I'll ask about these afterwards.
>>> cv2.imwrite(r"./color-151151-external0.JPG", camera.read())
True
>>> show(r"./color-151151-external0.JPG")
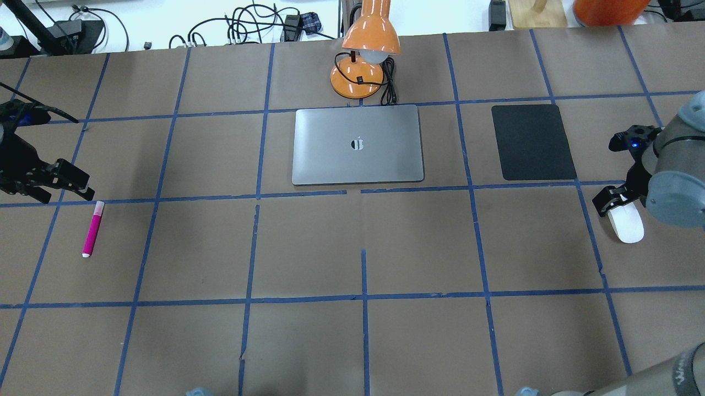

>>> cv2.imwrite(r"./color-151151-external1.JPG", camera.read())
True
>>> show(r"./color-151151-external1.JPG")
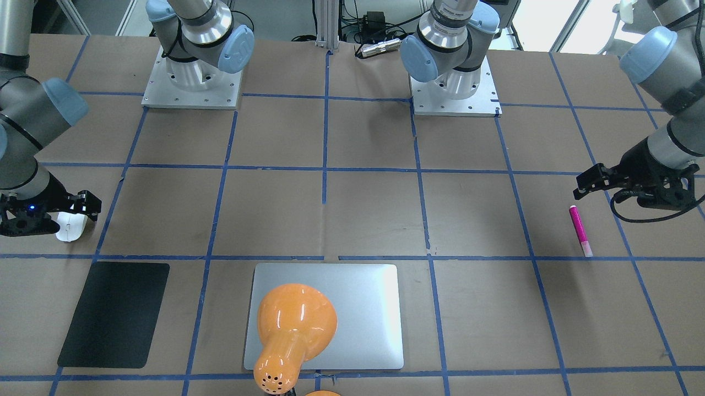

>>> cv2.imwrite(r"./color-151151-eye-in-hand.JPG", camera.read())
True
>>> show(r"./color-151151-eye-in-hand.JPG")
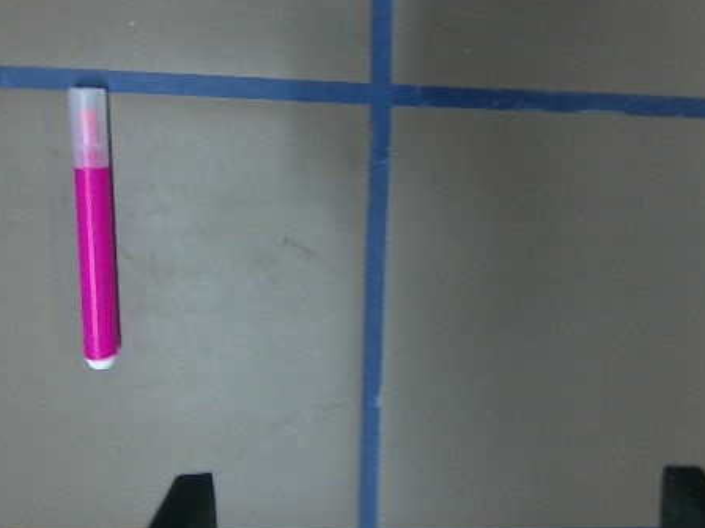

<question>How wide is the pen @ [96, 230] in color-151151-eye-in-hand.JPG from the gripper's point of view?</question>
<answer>1.7 centimeters.</answer>
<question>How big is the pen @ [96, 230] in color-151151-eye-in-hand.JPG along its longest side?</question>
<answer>13.4 centimeters.</answer>
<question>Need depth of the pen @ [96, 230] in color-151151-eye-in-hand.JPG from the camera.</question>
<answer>33.5 centimeters.</answer>
